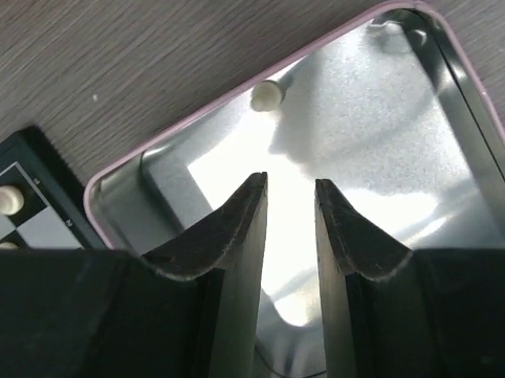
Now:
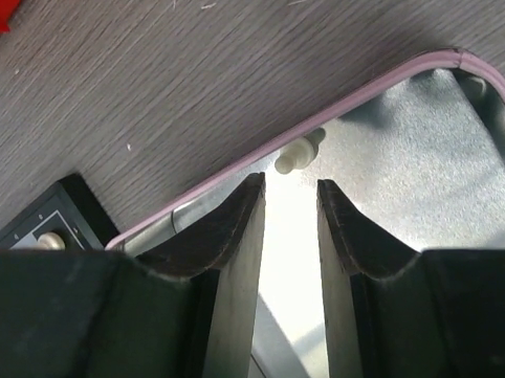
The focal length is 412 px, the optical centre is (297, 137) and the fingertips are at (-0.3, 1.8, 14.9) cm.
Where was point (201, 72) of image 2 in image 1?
[174, 23]
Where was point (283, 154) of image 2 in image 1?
[253, 98]
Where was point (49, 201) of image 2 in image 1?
[6, 154]
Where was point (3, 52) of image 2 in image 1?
out of view
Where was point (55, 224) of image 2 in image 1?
[12, 177]
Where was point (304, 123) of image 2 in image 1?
[271, 69]
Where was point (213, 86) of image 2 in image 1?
[186, 36]
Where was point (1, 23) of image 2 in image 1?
out of view
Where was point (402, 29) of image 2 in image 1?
out of view
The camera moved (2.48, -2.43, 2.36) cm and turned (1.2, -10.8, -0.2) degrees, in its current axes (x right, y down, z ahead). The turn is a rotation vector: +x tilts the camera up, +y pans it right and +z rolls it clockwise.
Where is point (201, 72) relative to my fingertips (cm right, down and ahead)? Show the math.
In image 1: (174, 23)
Lens distortion: small
With the camera's turn undone = (174, 23) rotated by (-1.2, 10.8, 0.2) degrees = (256, 36)
Parallax in x = 256 - 201 = 55 px
Pixels from centre = 256 - 297 = -41 px
Depth = (focal length * move right - pixels from centre * move ahead) / parallax = (412 * 2.48 - (-41) * 2.36) / 55 = (1021.76 - (-96.76)) / 55 = 1118.52 / 55 = 20.3 cm
Right of the camera = (x - centre x) * depth / focal length = (201 - 297) * 20.3 / 412 = -4.7 cm
Down from the camera = (y - centre y) * depth / focal length = (72 - 137) * 20.3 / 412 = -3.2 cm
Offset = (right, down, depth) - fingertips = (-4.7, -3.2, 20.3) - (-0.3, 1.8, 14.9) = (-4.4, -5.0, 5.4) cm
Between the fingers? no
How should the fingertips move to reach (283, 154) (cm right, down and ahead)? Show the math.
In image 1: (253, 98)
Lens distortion: small
With the camera's turn undone = (253, 98) rotated by (-1.2, 10.8, 0.2) degrees = (331, 107)
Parallax in x = 331 - 283 = 48 px
Pixels from centre = 331 - 297 = 34 px
Depth = (focal length * move right - pixels from centre * move ahead) / parallax = (412 * 2.48 - 34 * 2.36) / 48 = (1021.76 - 80.24) / 48 = 941.52 / 48 = 19.6 cm
Right of the camera = (x - centre x) * depth / focal length = (283 - 297) * 19.6 / 412 = -0.7 cm
Down from the camera = (y - centre y) * depth / focal length = (154 - 137) * 19.6 / 412 = 0.8 cm
Offset = (right, down, depth) - fingertips = (-0.7, 0.8, 19.6) - (-0.3, 1.8, 14.9) = (-0.4, -1.0, 4.7) cm
Between the fingers? no
